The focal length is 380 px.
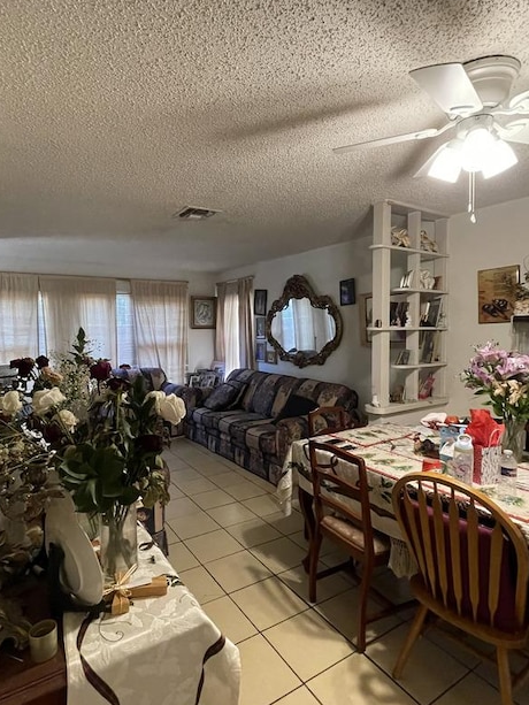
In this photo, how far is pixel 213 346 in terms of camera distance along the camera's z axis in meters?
6.25

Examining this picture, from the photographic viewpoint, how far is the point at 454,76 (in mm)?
1155

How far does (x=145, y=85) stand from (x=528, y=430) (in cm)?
261

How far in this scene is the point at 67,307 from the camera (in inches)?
195

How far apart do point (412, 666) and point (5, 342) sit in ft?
16.5

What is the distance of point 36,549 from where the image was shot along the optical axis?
38.9 inches

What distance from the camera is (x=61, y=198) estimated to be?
8.41 feet

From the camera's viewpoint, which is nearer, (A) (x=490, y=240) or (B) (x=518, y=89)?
(B) (x=518, y=89)

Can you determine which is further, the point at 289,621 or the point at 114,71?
the point at 289,621

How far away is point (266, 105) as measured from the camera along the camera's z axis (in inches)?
61.5

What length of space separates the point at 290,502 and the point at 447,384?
1.92 m

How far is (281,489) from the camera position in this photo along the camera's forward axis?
2336 mm

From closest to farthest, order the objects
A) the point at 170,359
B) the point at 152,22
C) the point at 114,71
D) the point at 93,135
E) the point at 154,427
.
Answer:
the point at 154,427
the point at 152,22
the point at 114,71
the point at 93,135
the point at 170,359

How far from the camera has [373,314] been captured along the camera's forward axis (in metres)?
2.98

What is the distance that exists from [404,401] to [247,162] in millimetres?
2209

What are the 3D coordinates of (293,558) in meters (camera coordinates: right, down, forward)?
(0.18, 1.33, 2.45)

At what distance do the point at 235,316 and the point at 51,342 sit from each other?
2.58 metres

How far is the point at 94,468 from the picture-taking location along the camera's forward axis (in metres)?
0.81

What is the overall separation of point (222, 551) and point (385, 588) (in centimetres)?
102

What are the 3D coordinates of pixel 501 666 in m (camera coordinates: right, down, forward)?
(0.81, 1.08, 1.34)

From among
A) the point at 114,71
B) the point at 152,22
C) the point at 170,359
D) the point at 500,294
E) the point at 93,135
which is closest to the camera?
the point at 152,22

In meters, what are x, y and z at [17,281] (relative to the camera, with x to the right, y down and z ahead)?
(-3.10, -0.89, 4.63)

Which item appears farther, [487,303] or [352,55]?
[487,303]
